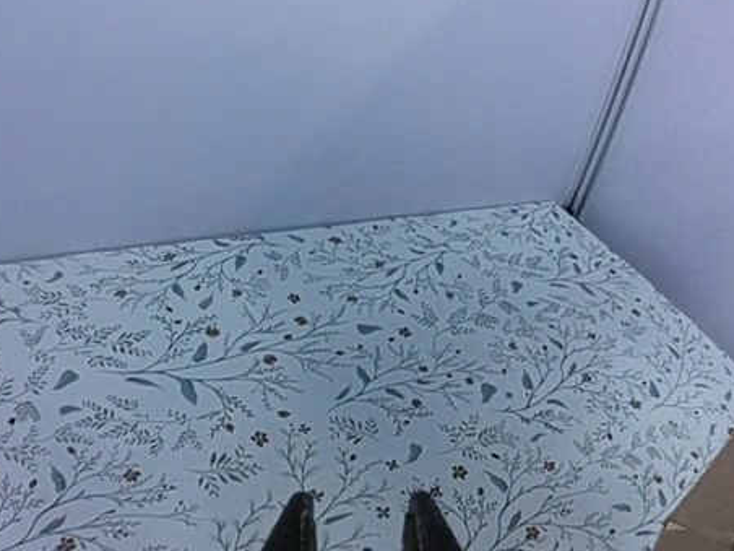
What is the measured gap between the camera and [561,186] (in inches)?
40.92

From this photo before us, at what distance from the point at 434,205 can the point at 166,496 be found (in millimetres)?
628

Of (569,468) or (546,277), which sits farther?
(546,277)

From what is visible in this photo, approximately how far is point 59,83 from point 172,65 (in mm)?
132

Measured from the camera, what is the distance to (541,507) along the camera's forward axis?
505 mm

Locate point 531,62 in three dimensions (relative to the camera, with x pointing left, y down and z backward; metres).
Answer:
(-0.262, -0.332, -0.801)

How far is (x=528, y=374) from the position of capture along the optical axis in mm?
654

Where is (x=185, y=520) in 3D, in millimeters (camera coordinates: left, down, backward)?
(153, 212, -428)

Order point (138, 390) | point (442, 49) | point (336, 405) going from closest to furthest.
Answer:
point (138, 390) → point (336, 405) → point (442, 49)

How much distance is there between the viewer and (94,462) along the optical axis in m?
0.446

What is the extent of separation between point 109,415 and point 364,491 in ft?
0.834

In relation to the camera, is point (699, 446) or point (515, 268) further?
point (515, 268)

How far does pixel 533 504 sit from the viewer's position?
1.663ft

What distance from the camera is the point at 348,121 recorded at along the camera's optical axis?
2.374 feet

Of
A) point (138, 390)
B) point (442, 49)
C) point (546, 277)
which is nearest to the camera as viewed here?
point (138, 390)

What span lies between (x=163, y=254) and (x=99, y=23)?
308 mm

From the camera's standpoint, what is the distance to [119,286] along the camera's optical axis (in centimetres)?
62.7

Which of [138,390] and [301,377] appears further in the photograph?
[301,377]

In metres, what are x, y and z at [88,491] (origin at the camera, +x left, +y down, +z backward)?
(0.242, 0.194, -0.422)

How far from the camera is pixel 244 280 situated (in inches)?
27.04

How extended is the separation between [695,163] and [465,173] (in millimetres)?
413

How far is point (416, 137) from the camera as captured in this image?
797 mm

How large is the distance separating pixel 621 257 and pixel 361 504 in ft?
2.511
